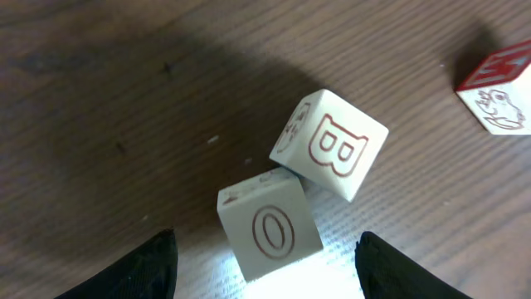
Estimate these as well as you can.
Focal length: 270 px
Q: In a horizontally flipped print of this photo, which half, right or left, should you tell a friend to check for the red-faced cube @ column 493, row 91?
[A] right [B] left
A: [B]
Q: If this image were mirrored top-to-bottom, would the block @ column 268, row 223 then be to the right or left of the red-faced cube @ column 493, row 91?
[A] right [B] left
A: [B]
